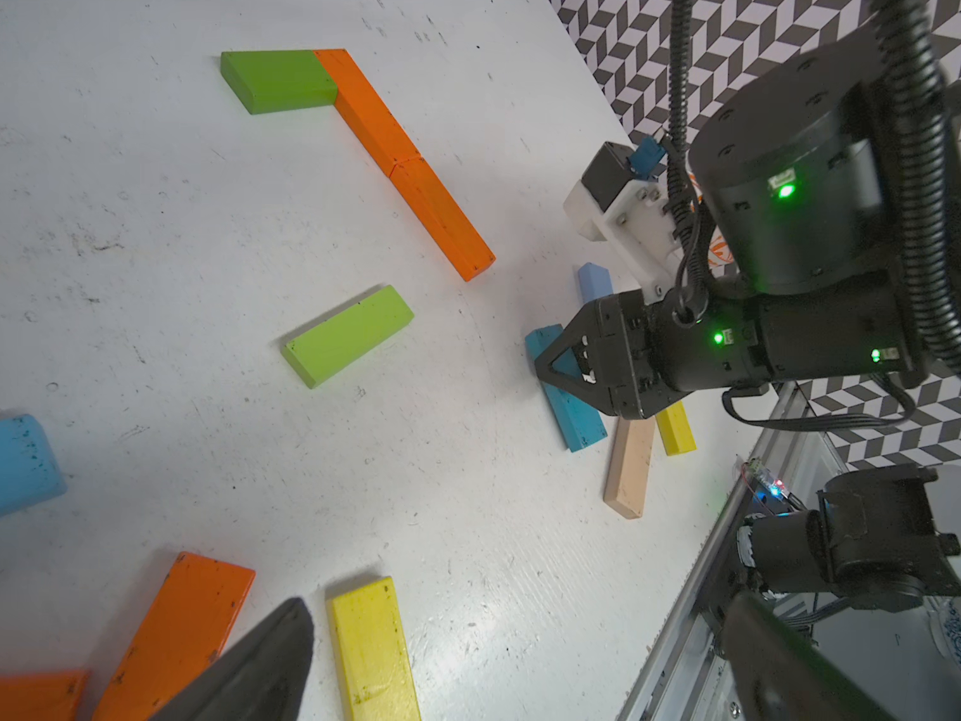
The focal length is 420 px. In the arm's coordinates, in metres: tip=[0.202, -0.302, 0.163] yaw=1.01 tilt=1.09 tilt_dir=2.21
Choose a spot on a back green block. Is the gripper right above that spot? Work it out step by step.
Back green block: pixel (276, 79)
Going straight down, the gripper lands at: (337, 612)
Gap right in the picture ≈ -0.092 m
Gap up in the picture ≈ 0.279 m
Picture right, in the arm's axes = (cos(yaw), sin(yaw)) = (cos(1.01), sin(1.01)) = (0.532, 0.847)
Picture up, in the arm's axes = (-sin(yaw), cos(yaw)) = (-0.847, 0.532)
Move = gap right × picture right + gap up × picture up = -0.092 × (0.532, 0.847) + 0.279 × (-0.847, 0.532) = (-0.285, 0.071) m
Goal = tip + move = (0.202, -0.302) + (-0.285, 0.071) = (-0.083, -0.231) m
Distance to move = √((-0.285)² + 0.071²) = 0.294 m
Lined up (within 0.02 m)? 0.294 ≥ 0.02, so no
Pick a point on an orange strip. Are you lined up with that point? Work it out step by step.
Orange strip: pixel (384, 131)
Going straight down, the gripper lands at: (337, 612)
Gap right in the picture ≈ -0.022 m, after correcting for the viewing angle (in raw pixels, the point is right of the landing spot)
Gap up in the picture ≈ 0.286 m
Picture right, in the arm's axes = (cos(yaw), sin(yaw)) = (cos(1.01), sin(1.01)) = (0.532, 0.847)
Picture up, in the arm's axes = (-sin(yaw), cos(yaw)) = (-0.847, 0.532)
Move = gap right × picture right + gap up × picture up = -0.022 × (0.532, 0.847) + 0.286 × (-0.847, 0.532) = (-0.254, 0.134) m
Goal = tip + move = (0.202, -0.302) + (-0.254, 0.134) = (-0.052, -0.168) m
Distance to move = √((-0.254)² + 0.134²) = 0.287 m
Lined up (within 0.02 m)? 0.287 ≥ 0.02, so no
